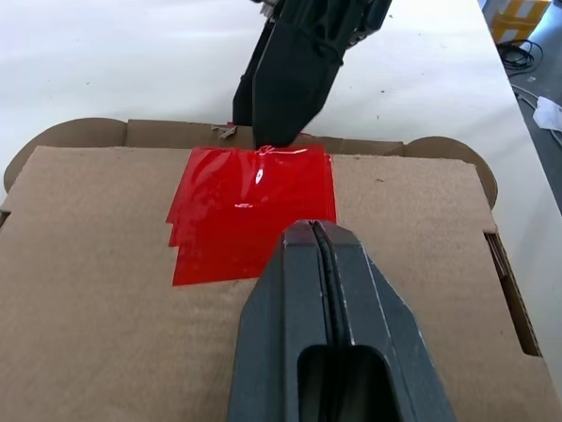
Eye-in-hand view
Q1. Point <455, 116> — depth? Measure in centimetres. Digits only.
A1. 21.6

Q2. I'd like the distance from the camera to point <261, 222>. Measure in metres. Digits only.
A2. 0.112

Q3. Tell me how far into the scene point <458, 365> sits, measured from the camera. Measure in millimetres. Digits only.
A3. 85

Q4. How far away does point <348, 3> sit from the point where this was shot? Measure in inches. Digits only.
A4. 5.0

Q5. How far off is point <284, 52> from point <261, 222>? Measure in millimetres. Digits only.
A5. 61

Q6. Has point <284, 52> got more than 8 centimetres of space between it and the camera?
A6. yes

